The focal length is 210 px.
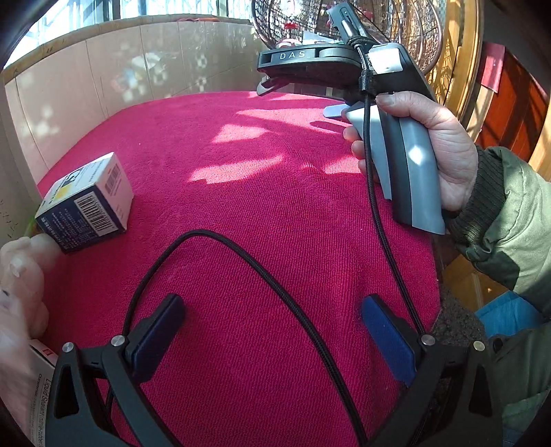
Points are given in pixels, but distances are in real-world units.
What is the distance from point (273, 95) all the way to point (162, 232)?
0.313m

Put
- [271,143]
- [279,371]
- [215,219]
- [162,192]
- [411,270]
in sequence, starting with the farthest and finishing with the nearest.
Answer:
[271,143] → [162,192] → [215,219] → [411,270] → [279,371]

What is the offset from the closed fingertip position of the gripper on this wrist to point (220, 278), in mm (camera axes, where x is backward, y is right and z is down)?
(6, -32, -7)

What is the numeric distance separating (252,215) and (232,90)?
1231 mm

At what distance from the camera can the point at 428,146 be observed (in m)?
0.106

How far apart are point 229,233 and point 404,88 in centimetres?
16.2

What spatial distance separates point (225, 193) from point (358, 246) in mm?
111

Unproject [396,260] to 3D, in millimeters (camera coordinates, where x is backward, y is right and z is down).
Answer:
(-127, 85, 19)

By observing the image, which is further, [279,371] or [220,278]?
[220,278]

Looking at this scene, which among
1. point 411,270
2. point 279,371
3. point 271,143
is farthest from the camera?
point 271,143

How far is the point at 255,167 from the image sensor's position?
18.9cm

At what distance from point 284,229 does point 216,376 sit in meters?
0.103

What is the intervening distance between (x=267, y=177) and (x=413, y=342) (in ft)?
0.530

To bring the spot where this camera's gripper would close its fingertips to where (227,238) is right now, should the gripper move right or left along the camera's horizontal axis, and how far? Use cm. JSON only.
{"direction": "left", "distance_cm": 2.9}

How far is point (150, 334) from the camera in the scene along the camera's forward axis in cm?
7.2

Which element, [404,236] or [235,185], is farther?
[235,185]

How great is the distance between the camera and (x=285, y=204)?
6.30 inches

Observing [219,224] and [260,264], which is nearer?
[260,264]

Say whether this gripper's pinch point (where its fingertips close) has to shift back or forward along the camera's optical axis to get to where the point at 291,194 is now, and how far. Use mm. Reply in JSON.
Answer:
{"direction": "forward", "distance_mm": 37}

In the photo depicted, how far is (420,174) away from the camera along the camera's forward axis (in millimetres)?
111

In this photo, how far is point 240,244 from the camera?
139 mm

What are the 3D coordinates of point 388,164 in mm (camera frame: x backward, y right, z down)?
(-133, 85, -50)

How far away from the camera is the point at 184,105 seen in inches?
12.30

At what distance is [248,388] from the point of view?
3.39 inches

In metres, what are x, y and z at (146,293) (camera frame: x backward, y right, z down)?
(-0.116, -0.082, 0.040)

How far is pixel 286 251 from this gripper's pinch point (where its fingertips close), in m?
0.025

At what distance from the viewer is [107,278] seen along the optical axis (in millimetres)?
120
